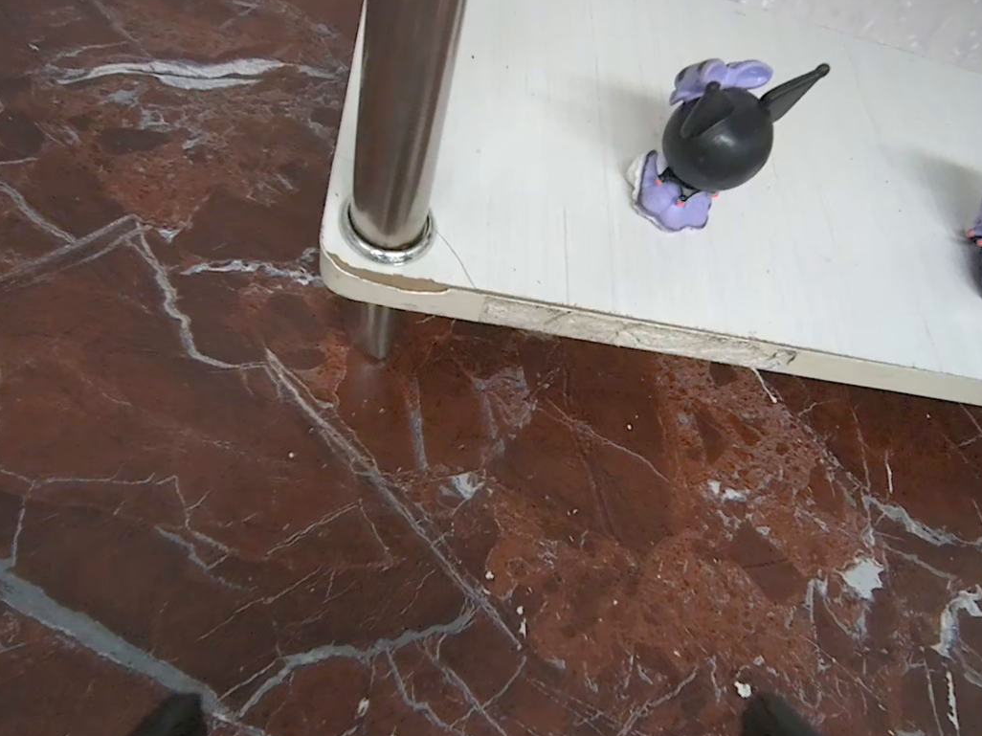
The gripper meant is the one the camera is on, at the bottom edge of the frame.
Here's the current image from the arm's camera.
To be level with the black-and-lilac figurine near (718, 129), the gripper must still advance 15 centimetres.
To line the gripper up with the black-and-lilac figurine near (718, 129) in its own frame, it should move 8 centimetres right and 6 centimetres up.
